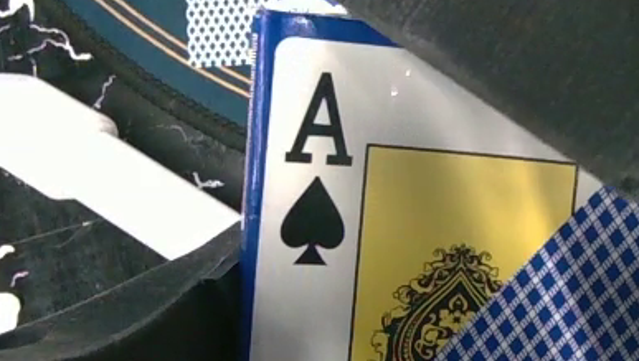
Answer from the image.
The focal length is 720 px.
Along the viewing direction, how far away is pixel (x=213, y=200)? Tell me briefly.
The distance between the lens and pixel (x=213, y=200) is 26.1 centimetres.
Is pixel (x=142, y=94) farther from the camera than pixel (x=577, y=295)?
yes
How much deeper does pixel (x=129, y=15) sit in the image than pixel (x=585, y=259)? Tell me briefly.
The difference in camera distance, pixel (x=129, y=15) minus pixel (x=585, y=259), is 18.5 centimetres.
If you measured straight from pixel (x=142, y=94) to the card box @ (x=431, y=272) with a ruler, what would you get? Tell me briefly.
Pixel (x=142, y=94) and the card box @ (x=431, y=272) sit about 20.4 centimetres from each other.
